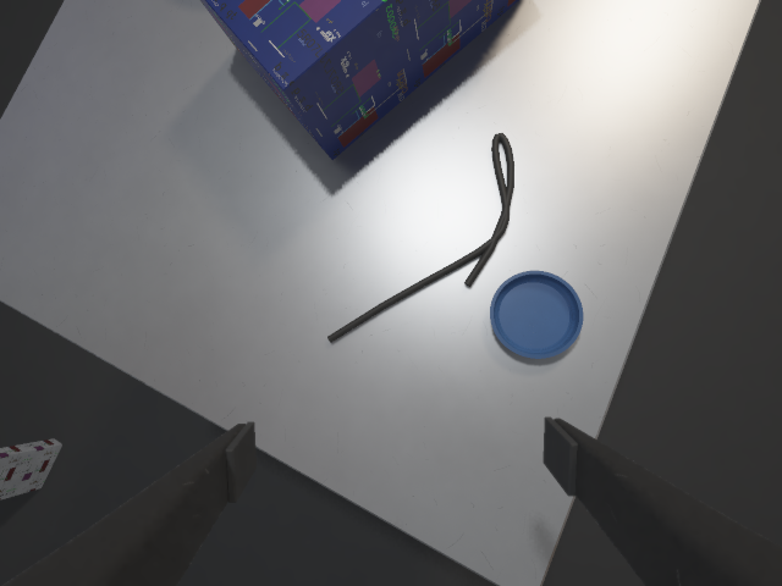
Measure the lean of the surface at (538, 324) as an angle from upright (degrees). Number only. 90
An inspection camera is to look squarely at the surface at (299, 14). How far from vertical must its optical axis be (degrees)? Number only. 0
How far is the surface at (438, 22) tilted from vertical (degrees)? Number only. 0
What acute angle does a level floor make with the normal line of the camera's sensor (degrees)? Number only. 75
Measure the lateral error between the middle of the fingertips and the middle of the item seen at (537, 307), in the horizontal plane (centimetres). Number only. 10
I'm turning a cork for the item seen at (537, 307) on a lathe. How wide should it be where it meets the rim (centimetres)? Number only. 6
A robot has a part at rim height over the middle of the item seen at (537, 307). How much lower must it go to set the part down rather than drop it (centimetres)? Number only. 1
